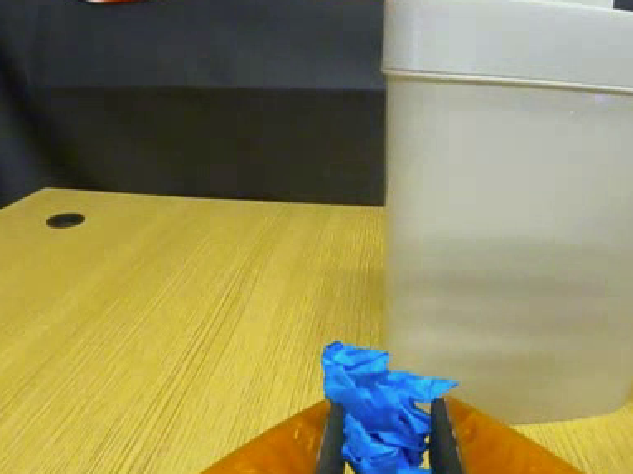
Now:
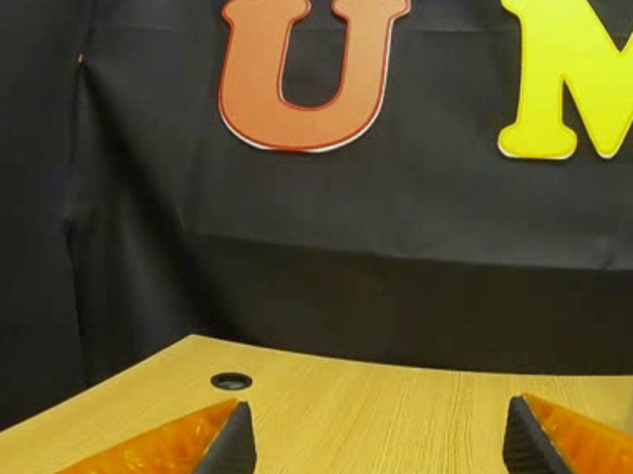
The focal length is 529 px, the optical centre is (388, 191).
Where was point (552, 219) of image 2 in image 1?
[364, 44]
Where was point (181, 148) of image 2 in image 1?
[27, 13]
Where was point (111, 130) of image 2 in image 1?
out of view
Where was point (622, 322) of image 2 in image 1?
hidden
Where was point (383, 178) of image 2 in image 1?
[205, 16]
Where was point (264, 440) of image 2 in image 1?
[72, 266]
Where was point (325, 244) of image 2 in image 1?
[153, 89]
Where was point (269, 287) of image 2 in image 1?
[107, 136]
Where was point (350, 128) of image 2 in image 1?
out of view
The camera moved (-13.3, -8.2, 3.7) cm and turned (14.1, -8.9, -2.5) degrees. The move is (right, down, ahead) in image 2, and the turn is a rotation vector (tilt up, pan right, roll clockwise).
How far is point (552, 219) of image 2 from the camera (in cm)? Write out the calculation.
Match in image 1: (364, 44)
Lens distortion: too large to triangulate
Depth by eye ~ 67.7 cm
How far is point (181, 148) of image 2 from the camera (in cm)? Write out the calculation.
Match in image 1: (27, 13)
Lens distortion: too large to triangulate
Depth by eye ~ 75.1 cm
